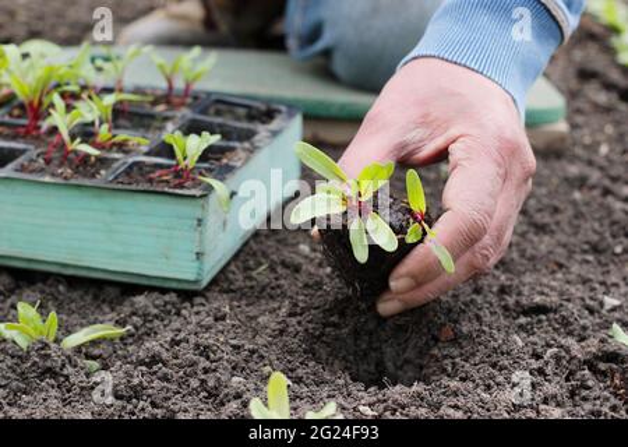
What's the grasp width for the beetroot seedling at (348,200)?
6.5 centimeters
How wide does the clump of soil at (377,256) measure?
4.7 centimeters
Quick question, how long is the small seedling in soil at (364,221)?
9.1 centimeters
